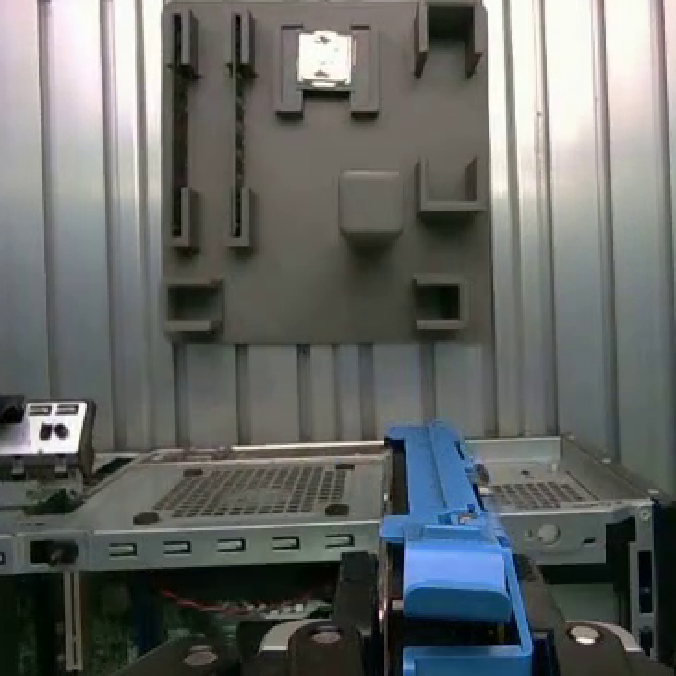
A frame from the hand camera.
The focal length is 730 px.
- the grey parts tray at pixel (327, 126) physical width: 8 inches.
